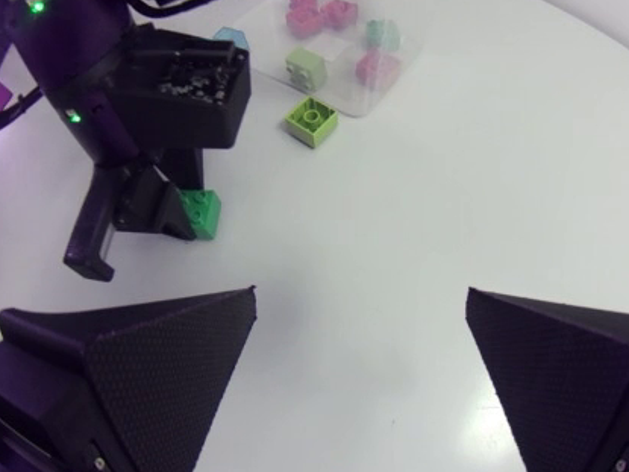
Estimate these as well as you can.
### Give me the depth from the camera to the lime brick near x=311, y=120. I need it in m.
0.284 m

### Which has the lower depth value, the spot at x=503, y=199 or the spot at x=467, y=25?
the spot at x=503, y=199

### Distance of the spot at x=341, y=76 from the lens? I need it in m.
0.253 m

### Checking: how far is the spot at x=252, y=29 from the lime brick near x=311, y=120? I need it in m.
0.100 m

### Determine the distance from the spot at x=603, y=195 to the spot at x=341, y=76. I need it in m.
0.272 m

